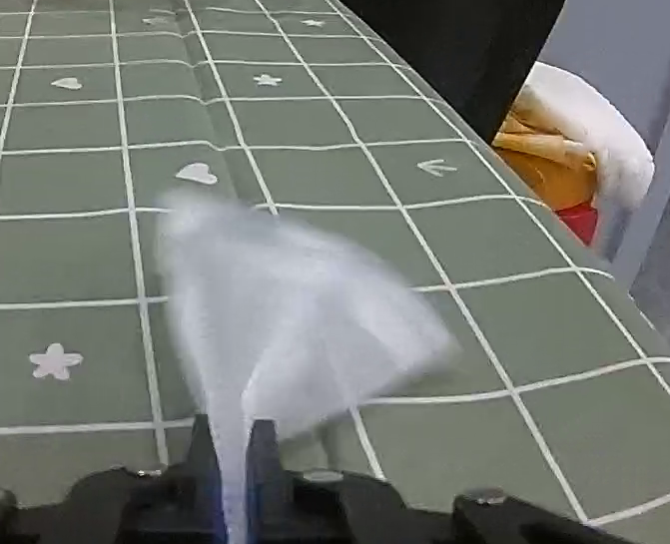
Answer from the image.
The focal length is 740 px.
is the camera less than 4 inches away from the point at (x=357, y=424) No.
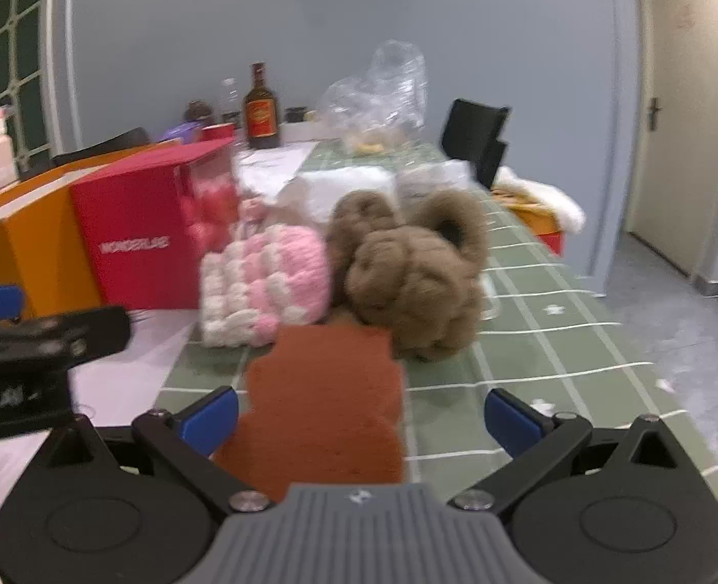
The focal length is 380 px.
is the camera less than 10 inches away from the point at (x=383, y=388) Yes.
